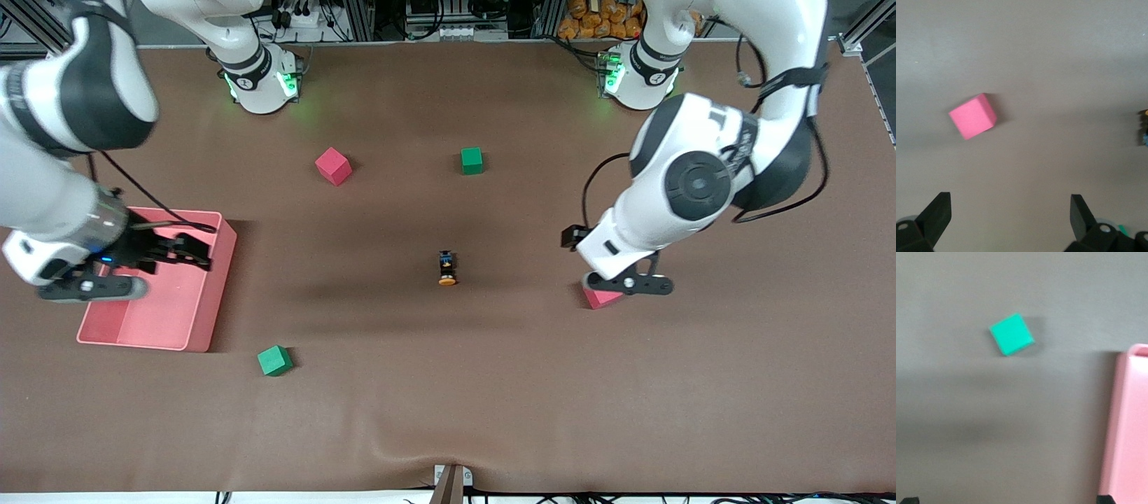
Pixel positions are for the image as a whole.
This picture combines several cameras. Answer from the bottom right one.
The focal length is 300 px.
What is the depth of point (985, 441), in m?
0.522
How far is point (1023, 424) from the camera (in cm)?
51.3
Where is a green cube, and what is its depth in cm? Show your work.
Pixel: (1012, 333)
Edge pixels: (1003, 319), (1019, 349)
Span in pixels = √((1019 − 1003)² + (349 − 319)²) = 34 px
True span ≈ 5.1 cm
Distance = focal length × true span / span in pixels = 300 × 5.1 / 34 = 45.0 cm
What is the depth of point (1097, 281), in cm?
47.4
